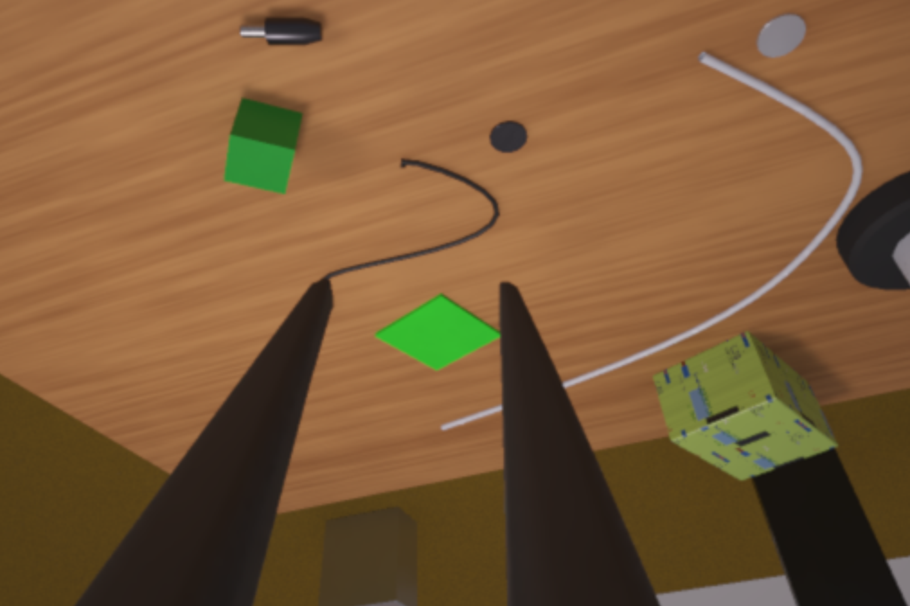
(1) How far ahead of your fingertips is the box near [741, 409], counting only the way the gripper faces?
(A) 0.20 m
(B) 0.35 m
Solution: A
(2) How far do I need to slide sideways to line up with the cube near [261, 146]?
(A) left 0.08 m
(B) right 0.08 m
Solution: A
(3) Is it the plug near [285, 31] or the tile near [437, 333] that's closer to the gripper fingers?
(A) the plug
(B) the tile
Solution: A
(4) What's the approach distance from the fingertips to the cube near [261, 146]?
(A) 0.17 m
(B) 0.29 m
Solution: A
